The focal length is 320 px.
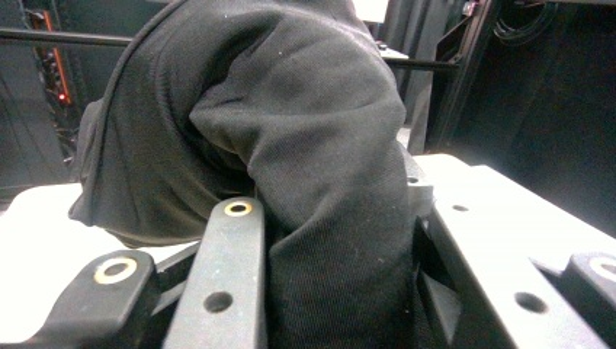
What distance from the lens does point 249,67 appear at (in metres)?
0.086

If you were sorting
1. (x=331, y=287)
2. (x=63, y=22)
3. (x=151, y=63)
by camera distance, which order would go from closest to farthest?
(x=331, y=287) → (x=151, y=63) → (x=63, y=22)

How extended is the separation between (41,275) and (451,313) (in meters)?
0.375

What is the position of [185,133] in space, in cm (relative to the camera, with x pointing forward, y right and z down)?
(9.8, -3.8, -1.3)

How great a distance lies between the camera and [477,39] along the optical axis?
51.34 inches

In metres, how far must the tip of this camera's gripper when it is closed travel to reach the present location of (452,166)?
0.618

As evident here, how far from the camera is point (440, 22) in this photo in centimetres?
236.3

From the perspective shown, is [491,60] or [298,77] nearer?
[298,77]

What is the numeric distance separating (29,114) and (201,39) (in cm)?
155.4

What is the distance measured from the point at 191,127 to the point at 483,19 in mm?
1526

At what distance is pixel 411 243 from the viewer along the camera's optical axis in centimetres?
8.4

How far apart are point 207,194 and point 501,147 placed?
1466 mm

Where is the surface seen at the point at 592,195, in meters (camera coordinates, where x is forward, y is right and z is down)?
(1.004, 0.911, 0.066)

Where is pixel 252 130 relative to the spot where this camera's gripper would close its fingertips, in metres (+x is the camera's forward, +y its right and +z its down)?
(-0.030, -0.024, -0.014)

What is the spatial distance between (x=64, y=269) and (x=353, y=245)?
353mm

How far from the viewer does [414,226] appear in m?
0.084

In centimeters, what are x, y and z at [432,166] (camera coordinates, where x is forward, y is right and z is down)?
(64.7, 25.5, -1.7)

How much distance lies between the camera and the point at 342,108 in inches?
3.09

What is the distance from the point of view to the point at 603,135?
97.0 cm

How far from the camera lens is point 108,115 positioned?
108 mm

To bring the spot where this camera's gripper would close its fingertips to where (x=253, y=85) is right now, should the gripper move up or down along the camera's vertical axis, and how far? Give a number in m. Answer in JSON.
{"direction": "up", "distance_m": 0.026}

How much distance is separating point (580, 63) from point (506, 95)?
267 mm

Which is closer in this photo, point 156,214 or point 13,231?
point 156,214

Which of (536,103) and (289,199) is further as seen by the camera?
(536,103)

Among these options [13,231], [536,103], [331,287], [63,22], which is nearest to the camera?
[331,287]

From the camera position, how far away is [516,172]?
4.094 feet

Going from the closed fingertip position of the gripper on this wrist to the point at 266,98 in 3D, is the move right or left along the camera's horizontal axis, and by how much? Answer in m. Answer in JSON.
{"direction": "left", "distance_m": 0.021}
